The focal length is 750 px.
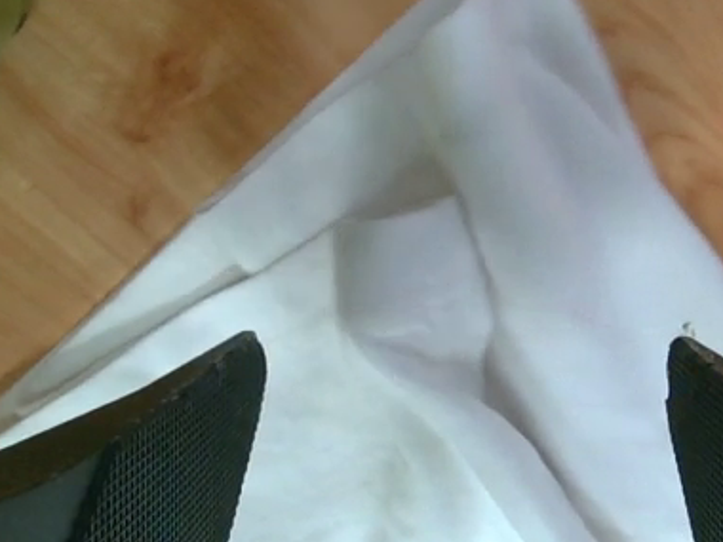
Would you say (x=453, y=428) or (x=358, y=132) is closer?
(x=358, y=132)

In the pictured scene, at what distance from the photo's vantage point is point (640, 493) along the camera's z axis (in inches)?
8.71

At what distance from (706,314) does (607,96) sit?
72 mm

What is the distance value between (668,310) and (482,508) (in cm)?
8.3

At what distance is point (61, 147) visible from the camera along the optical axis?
19.3 centimetres

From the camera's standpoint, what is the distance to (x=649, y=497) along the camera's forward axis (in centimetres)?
22.2

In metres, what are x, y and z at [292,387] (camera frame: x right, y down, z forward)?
(-0.019, 0.033, 0.216)

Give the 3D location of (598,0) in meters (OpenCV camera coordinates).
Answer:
(0.059, -0.068, 0.178)

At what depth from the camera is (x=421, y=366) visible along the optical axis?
20.4 cm

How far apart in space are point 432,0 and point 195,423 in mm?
115

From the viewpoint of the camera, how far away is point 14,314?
210mm

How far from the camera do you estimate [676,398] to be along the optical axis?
136 millimetres

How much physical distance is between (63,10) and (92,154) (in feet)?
0.112

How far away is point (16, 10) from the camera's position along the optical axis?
0.554 ft

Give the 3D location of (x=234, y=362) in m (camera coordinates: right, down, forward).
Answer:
(-0.023, 0.017, 0.140)

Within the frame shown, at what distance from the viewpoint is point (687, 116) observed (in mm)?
188

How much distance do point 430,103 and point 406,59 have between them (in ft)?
0.041

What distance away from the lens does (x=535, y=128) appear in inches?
7.39

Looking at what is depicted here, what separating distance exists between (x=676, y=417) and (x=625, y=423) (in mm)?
83
